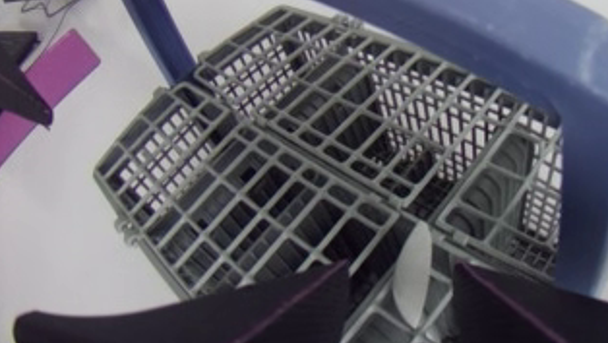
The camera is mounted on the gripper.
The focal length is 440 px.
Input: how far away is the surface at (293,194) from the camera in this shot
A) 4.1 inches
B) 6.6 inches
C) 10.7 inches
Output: B
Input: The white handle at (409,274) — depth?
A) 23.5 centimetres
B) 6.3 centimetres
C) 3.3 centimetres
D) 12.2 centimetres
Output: D
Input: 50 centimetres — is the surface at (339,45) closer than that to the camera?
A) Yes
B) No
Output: A
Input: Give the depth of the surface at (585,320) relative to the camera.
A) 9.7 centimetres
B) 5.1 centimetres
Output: B
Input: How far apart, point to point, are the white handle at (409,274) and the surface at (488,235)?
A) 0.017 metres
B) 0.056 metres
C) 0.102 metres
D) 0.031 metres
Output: D
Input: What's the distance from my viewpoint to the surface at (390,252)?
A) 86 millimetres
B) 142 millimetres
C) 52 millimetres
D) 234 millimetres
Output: B
